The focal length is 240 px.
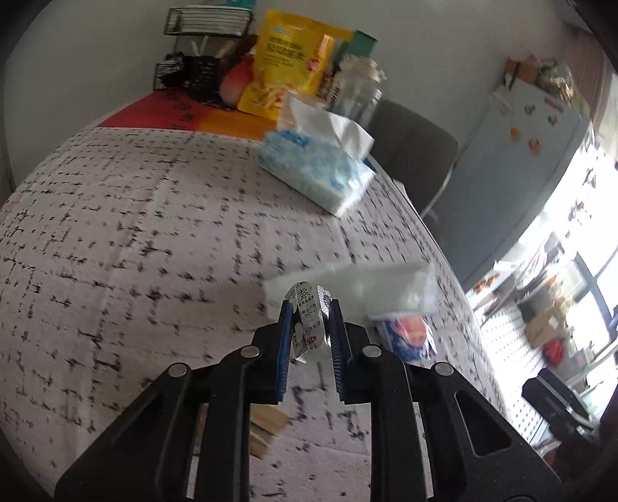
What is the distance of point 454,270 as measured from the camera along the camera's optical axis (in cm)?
105.9

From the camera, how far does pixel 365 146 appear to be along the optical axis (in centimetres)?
28.7

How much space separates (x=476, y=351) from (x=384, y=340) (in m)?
0.157

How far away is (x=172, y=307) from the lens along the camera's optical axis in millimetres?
150

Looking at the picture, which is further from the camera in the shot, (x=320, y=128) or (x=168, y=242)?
(x=320, y=128)

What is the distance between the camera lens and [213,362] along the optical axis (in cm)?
13.5

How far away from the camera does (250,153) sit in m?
0.350

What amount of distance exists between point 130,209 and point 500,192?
1252 millimetres

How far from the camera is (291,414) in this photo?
0.419ft

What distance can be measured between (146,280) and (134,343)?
2.10 inches

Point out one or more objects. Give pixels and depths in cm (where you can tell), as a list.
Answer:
- counter (115, 231): 16.9 cm
- loose tissue (370, 288)
- crumpled wrapper (308, 322): 10.9 cm

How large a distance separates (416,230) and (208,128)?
415mm

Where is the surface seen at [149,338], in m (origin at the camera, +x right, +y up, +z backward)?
(-0.108, -0.062, -0.126)

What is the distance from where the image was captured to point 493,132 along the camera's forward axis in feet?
2.611

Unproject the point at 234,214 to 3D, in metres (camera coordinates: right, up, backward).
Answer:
(-0.078, 0.036, -0.241)

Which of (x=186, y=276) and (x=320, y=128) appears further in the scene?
(x=320, y=128)

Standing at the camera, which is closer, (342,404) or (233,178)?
(342,404)

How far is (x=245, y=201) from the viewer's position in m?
0.262
